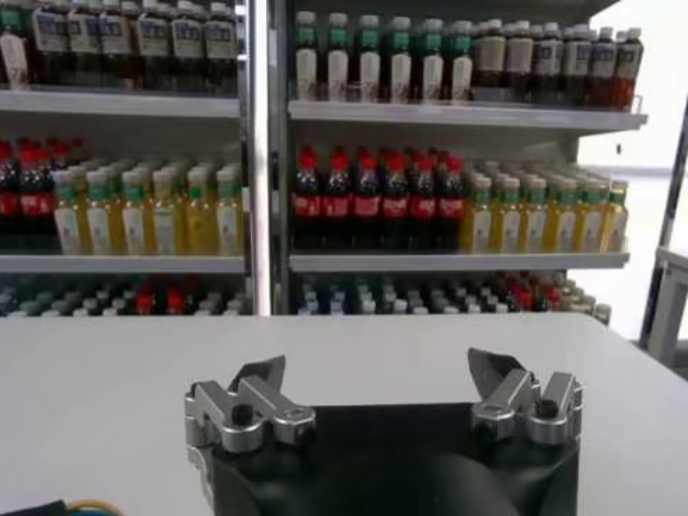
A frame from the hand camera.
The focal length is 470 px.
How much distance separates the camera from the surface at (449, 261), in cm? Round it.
That's 114 cm.
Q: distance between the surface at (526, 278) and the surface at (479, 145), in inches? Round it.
They're about 17 in apart.
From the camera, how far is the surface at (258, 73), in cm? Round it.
92 cm, roughly.
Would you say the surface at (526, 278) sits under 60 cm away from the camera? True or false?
False
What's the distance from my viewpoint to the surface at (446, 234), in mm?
It's about 1163 mm away.
